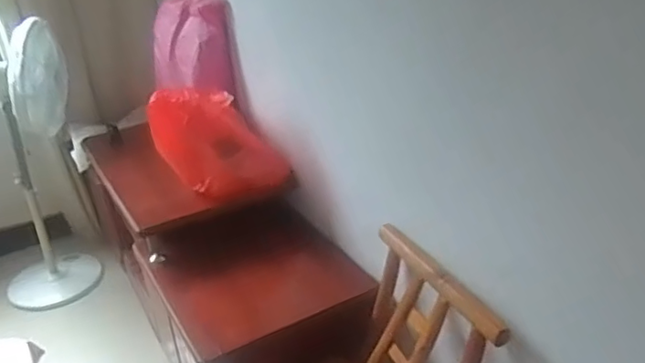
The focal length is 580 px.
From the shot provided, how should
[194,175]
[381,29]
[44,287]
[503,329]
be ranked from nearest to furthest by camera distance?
1. [503,329]
2. [381,29]
3. [194,175]
4. [44,287]

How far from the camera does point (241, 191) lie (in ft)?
5.85

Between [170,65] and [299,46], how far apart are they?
546 millimetres

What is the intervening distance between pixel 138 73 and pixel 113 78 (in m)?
0.12

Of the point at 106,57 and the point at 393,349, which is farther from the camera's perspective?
the point at 106,57

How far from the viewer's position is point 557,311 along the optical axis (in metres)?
1.25

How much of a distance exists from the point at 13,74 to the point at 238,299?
1324 millimetres

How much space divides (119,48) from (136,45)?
0.08 meters

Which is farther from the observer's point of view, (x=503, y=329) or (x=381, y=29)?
(x=381, y=29)

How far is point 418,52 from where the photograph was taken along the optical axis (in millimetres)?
1569

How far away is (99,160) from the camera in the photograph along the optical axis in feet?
7.39

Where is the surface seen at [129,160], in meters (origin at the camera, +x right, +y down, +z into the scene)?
(-0.740, -0.079, 2.221)

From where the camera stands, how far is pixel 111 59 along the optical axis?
274.6 centimetres

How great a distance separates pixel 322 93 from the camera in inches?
70.72

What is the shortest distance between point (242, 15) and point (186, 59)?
261mm

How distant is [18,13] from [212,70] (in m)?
1.11

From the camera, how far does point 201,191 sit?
5.696ft

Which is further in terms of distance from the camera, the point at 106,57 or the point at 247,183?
the point at 106,57

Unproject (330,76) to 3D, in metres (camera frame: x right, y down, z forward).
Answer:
(0.024, -0.321, 1.767)

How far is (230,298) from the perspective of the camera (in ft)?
4.82

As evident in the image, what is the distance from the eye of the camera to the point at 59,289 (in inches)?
105.68

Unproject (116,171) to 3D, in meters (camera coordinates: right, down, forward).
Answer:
(-0.788, -0.040, 2.219)

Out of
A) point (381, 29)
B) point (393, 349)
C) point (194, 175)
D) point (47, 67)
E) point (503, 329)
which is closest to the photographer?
point (503, 329)
